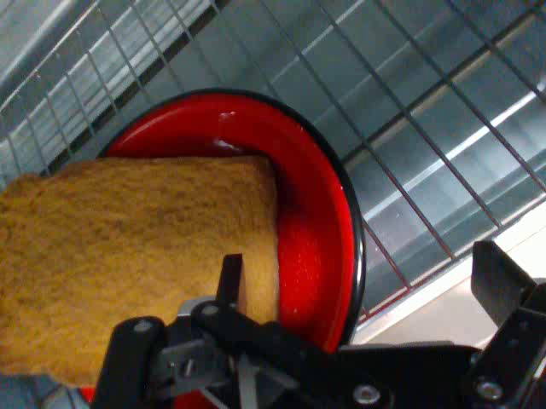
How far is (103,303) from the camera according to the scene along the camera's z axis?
24.9 cm

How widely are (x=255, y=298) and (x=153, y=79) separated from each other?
0.18 metres

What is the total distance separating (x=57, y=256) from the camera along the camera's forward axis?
26.0 cm

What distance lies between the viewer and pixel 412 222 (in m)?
0.26

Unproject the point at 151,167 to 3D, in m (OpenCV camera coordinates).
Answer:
(-0.064, -0.019, 0.270)

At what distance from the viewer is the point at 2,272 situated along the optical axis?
0.849 ft

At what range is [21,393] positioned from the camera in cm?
34.1

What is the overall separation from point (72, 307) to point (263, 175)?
0.368 ft

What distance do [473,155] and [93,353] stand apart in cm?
20.5

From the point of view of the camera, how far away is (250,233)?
0.25 m

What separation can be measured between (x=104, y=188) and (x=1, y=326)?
81 millimetres

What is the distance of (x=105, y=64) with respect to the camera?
0.35 m

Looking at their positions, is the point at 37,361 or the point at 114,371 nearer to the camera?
the point at 114,371

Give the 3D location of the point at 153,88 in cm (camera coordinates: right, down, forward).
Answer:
(-7.9, -7.7, 34.4)

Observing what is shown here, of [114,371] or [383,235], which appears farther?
[383,235]

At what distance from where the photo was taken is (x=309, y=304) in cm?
24.4

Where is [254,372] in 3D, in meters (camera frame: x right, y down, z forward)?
(-0.004, 0.039, 0.119)

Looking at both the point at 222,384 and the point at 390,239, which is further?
the point at 390,239

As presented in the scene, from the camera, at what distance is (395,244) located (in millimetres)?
263

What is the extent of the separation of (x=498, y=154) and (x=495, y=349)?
0.533ft

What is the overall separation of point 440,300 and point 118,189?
6.58 inches
